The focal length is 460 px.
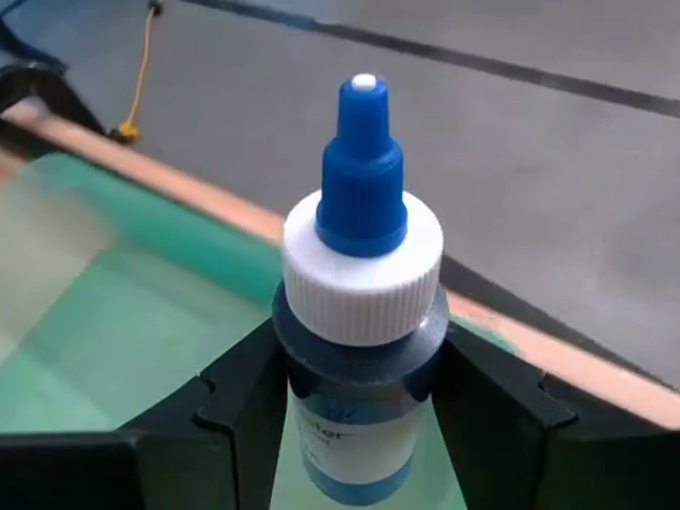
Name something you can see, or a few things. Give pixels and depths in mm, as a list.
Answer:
- blue-tipped bottle (361,289): 72 mm

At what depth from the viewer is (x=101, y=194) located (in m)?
0.237

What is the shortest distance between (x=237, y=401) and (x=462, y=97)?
1.558 m

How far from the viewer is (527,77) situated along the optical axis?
1490 millimetres

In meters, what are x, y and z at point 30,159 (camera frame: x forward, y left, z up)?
(0.326, 0.229, 0.071)

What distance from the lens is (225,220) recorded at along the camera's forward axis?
0.261m

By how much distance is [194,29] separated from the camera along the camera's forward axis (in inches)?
73.65

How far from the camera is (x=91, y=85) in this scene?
1.764 m

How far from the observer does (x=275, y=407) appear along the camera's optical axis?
0.085m

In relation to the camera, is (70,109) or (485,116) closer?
(70,109)

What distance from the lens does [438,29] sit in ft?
5.473

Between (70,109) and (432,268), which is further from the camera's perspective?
(70,109)

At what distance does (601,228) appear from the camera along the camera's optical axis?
3.887 feet

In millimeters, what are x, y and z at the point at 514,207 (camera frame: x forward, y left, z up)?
(1246, -464, 126)

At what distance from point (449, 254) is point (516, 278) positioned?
0.555 ft

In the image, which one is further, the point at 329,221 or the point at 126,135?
the point at 126,135

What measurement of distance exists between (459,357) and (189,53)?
1988 millimetres

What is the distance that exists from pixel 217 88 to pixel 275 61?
0.781 ft
